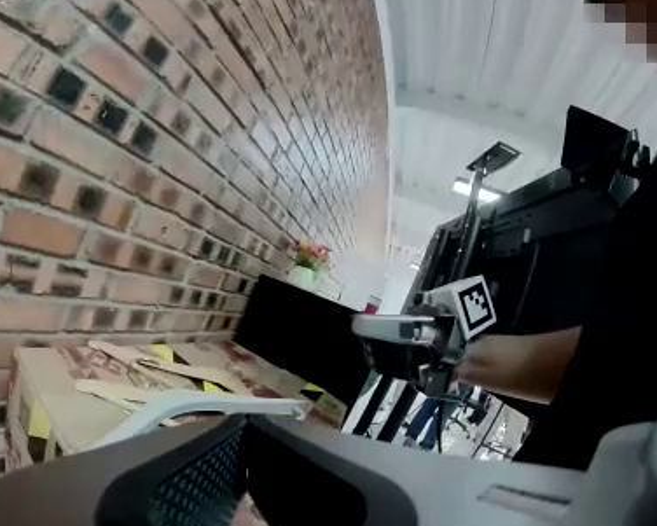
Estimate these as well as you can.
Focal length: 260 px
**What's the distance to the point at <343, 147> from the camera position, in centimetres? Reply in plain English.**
The depth of the point at <343, 147> is 118 centimetres.

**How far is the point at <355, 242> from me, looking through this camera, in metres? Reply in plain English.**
The range from the camera to the point at <355, 242> is 2.13 metres.

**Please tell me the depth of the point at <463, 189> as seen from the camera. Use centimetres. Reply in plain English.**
The camera sees the point at <463, 189> at a depth of 252 centimetres.

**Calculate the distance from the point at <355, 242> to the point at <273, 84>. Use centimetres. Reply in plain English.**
The real-world distance between the point at <355, 242> and the point at <273, 84> is approximately 162 centimetres.

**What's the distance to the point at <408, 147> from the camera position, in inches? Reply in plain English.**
From where the picture was taken, the point at <408, 147> is about 114 inches away.

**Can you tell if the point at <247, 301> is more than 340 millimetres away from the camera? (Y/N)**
Y

